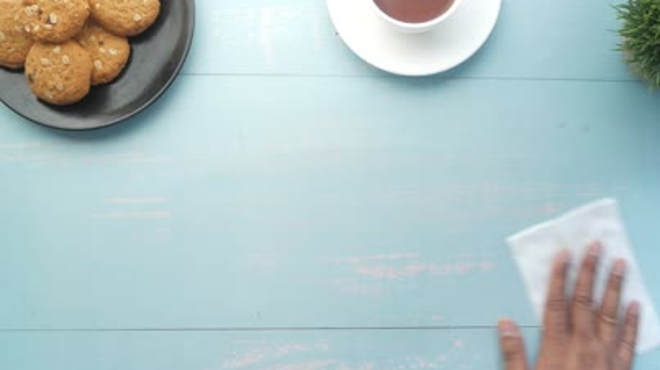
Operator: How far off is the cookie with oats at x=59, y=72 from whoever took this picture, in inches?
Robot: 27 in.
Operator: Estimate depth: point x=95, y=12. Give it in inches.
Robot: 28 in.
Operator: Estimate how far from the lens the white napkin is. Give it in inches.
Robot: 30 in.
Operator: I'd like the distance from the camera to point x=48, y=231. Give it in inches.
Robot: 30 in.
Operator: Guess how far point x=81, y=308 is from the lens. Give it in inches.
Robot: 30 in.
Operator: In this photo, does point x=308, y=318 lie less than 70 in from the point the shot was taken from? Reply YES or NO.
Robot: YES.
Operator: Between the cookie with oats at x=59, y=72 and the white napkin at x=577, y=241, what's the distance, in inches?
Robot: 19 in.
